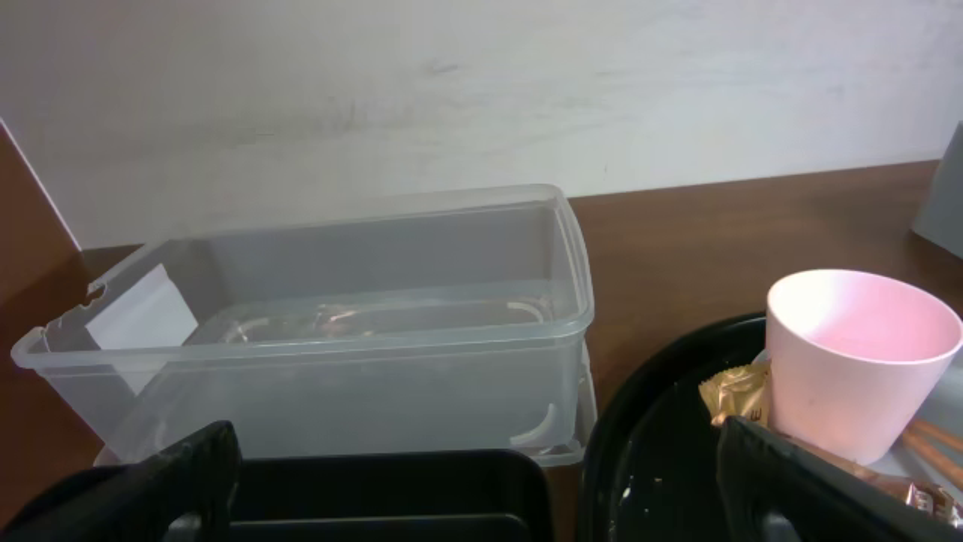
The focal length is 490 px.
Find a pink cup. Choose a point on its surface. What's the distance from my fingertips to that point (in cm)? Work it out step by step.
Where the fingertips would meet: pixel (477, 445), depth ≈ 9.5 cm
Pink cup: pixel (864, 336), depth ≈ 25.2 cm
Forward = object depth − fingertip depth = 25.2 − 9.5 = 15.7 cm
Right of the fingertips ≈ 20.0 cm
Down from the fingertips ≈ 0.0 cm
Straight-line distance = √(forward² + right² + down²) = √(15.7² + 20.0² + 0.0²) = 25.4 cm
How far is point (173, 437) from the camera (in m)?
0.287
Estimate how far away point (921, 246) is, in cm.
44.6
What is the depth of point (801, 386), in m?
0.233
